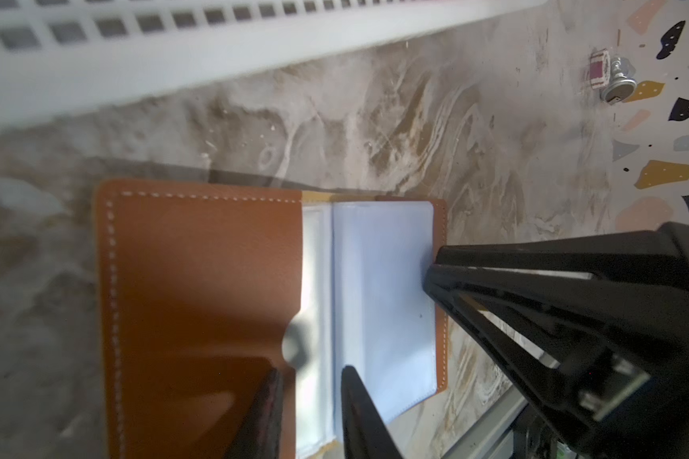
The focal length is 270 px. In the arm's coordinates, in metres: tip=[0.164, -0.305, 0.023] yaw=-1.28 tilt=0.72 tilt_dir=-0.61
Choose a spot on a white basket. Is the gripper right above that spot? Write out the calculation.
White basket: pixel (44, 49)
Where the gripper would land: (294, 373)
Error right in the picture ~ -0.066 m
Error up in the picture ~ 0.093 m
Picture right, in the arm's axes = (cos(yaw), sin(yaw)) = (cos(-1.28), sin(-1.28)) = (0.287, -0.958)
Picture up, in the arm's axes = (-sin(yaw), cos(yaw)) = (0.958, 0.287)
Move = error right * picture right + error up * picture up = -0.066 * (0.287, -0.958) + 0.093 * (0.958, 0.287) = (0.070, 0.090) m
Goal = tip + move = (0.164, -0.305) + (0.070, 0.090) = (0.234, -0.215) m
Distance to move = sqrt(0.070**2 + 0.090**2) = 0.114 m
Lined up (within 0.02 m)? 0.114 >= 0.02, so no
